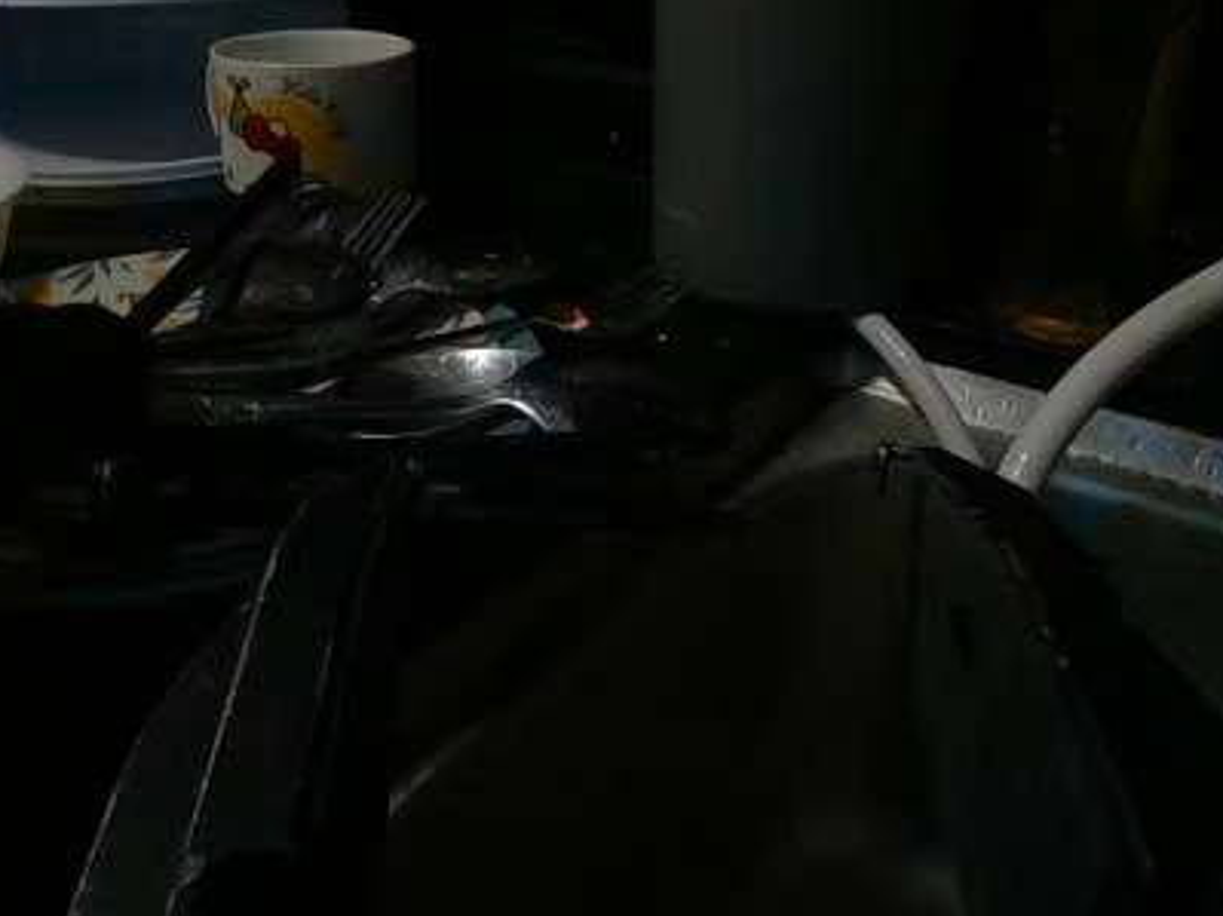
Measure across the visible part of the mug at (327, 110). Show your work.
True size ≈ 8.3 cm
Opposite edges: (209, 110), (412, 110)
Size in the image = 412 - 209 = 203 px
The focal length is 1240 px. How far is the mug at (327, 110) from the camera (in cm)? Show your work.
Distance from the camera = focal length × true size / size in the image = 1240 × 8.3 / 203 = 50.7 cm
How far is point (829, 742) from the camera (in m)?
0.46
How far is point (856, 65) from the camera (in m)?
0.43
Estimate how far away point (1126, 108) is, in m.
0.42
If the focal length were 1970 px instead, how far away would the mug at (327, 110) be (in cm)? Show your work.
Distance from the camera = focal length × true size / size in the image = 1970 × 8.3 / 203 = 80.5 cm
